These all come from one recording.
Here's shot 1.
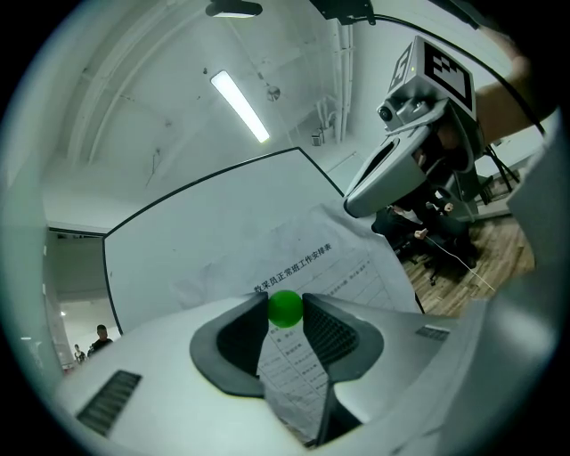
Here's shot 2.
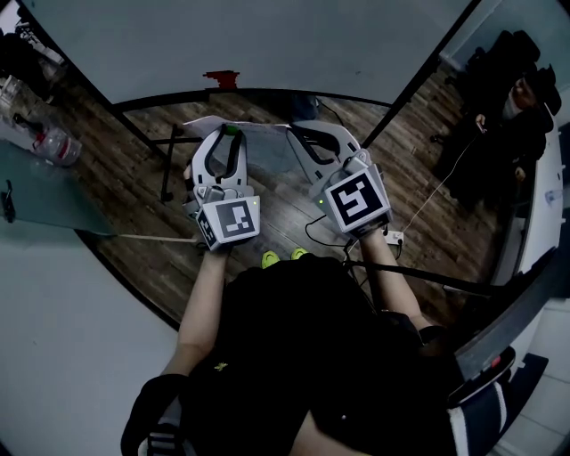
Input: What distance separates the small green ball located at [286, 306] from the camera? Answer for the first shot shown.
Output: Depth: 10 centimetres.
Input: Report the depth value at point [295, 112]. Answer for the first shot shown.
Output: 223 centimetres or so.
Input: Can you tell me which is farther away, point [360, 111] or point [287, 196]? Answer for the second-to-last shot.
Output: Point [360, 111], by depth.
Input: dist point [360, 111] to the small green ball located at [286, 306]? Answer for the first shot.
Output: roughly 345 centimetres
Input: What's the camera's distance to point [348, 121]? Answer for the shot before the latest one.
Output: It's roughly 249 centimetres from the lens.
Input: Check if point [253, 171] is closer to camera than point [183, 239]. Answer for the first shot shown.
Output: No
